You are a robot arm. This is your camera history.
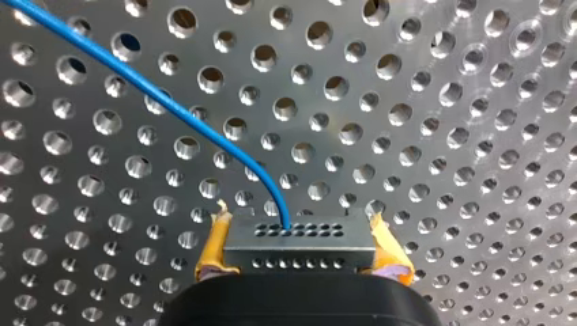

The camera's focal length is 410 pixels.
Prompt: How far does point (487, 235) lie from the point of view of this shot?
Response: approx. 7.9 inches

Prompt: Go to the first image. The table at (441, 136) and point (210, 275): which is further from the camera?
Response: the table at (441, 136)

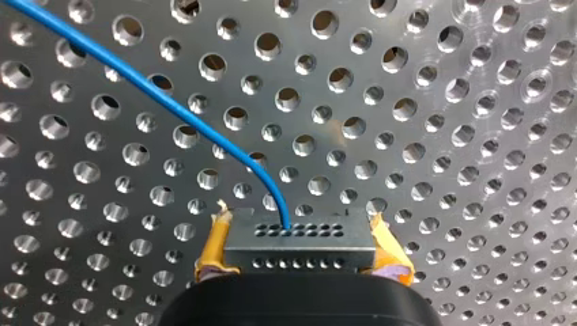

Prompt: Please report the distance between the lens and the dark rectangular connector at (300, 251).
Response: approx. 4.3 inches

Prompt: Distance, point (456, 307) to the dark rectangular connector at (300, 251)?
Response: approx. 5.8 inches

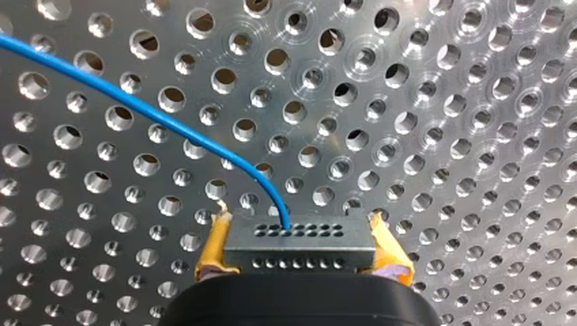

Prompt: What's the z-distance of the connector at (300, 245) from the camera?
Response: approx. 4.4 inches

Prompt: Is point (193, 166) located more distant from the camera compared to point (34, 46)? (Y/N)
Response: Y

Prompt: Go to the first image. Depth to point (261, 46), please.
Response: approx. 5.7 inches

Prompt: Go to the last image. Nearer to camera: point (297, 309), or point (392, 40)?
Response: point (297, 309)

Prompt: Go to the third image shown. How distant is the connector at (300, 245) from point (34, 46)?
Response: approx. 4.3 inches

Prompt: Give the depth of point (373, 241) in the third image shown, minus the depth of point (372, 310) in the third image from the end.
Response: 1.4 inches

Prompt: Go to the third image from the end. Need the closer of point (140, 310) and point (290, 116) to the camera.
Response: point (290, 116)

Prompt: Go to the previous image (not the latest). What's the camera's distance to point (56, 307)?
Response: approx. 7.4 inches

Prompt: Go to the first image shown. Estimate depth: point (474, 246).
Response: approx. 8.0 inches

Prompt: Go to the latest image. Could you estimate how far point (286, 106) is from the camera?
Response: approx. 6.2 inches

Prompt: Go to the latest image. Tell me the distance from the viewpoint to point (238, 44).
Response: approx. 5.6 inches

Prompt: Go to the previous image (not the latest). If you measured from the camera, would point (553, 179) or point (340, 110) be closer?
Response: point (340, 110)

